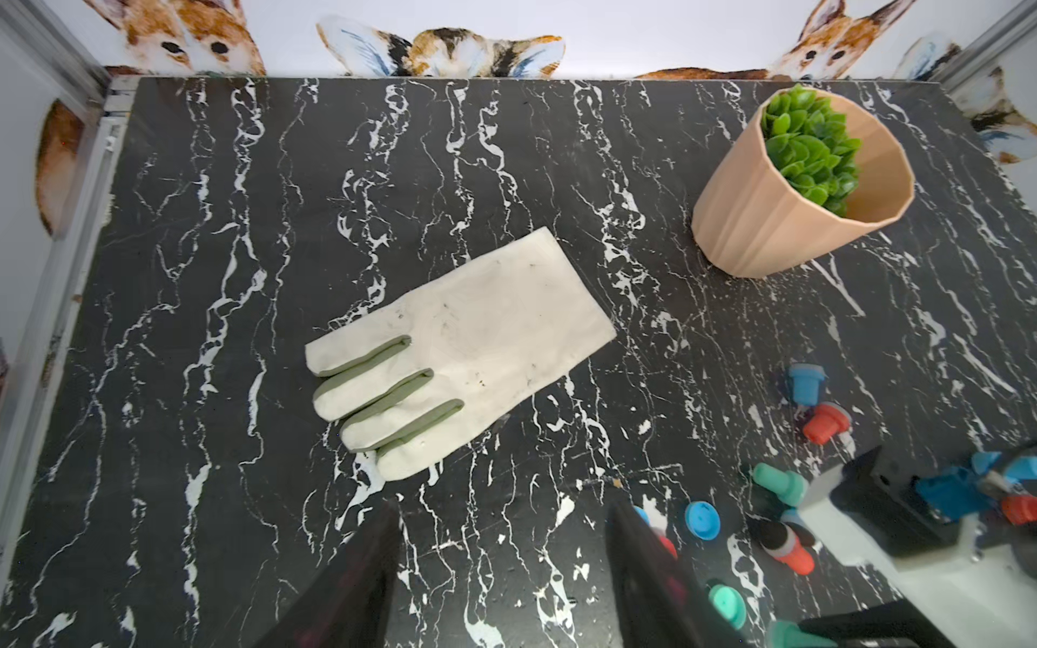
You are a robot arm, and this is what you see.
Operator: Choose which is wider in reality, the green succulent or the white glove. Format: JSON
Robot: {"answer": "white glove"}
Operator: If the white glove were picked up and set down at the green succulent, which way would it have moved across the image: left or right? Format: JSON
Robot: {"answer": "right"}
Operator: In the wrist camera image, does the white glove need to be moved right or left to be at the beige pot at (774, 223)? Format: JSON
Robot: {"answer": "right"}
